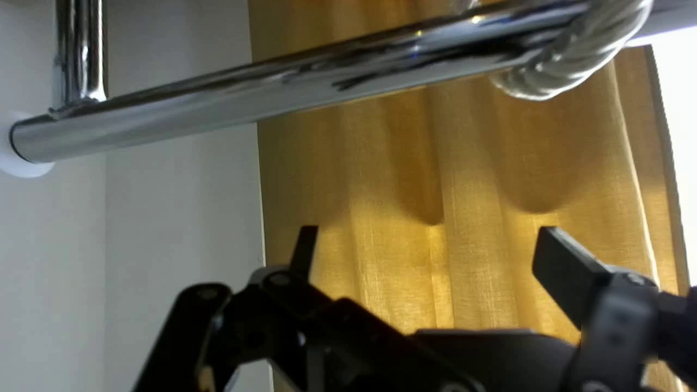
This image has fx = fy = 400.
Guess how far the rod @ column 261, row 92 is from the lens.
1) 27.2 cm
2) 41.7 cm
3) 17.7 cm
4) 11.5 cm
3)
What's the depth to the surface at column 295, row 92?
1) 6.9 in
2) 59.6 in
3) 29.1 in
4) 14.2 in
1)
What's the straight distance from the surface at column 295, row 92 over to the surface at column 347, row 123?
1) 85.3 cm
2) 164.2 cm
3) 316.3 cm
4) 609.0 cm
1)
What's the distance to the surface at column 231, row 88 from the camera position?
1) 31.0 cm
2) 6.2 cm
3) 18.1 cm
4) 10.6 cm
3)
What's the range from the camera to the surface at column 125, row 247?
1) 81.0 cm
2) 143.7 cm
2)
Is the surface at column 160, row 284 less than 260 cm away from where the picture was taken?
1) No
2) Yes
2)
